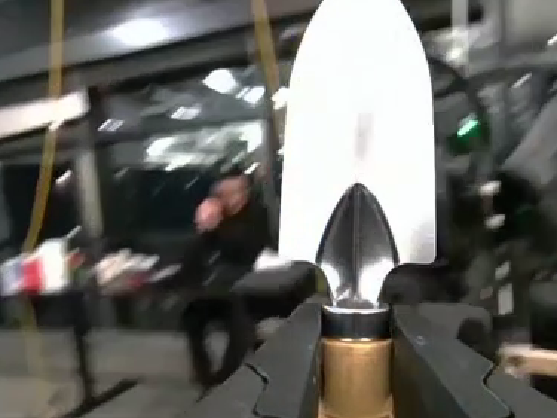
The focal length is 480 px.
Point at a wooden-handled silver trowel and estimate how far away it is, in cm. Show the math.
Pixel: (357, 209)
Edge pixels: (279, 238), (434, 238)
Apparent size = 434 − 279 = 155 px
True size ≈ 3.3 cm
Distance from the camera = focal length × true size / apparent size = 480 × 3.3 / 155 = 10.2 cm
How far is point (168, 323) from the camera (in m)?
4.024
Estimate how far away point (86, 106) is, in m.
3.655
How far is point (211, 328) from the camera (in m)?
2.591
